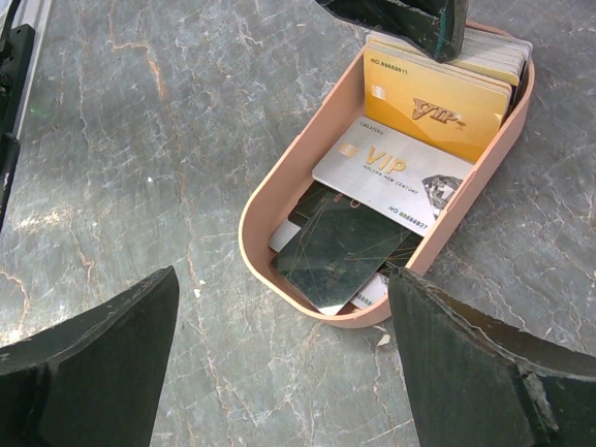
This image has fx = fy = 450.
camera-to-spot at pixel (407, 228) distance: 25.6cm
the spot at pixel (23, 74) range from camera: 47.2cm
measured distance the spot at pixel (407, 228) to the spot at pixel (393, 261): 2.1cm
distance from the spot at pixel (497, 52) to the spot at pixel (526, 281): 11.9cm
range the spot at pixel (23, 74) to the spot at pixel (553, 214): 51.5cm
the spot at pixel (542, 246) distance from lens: 24.2cm
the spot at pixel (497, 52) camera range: 22.7cm
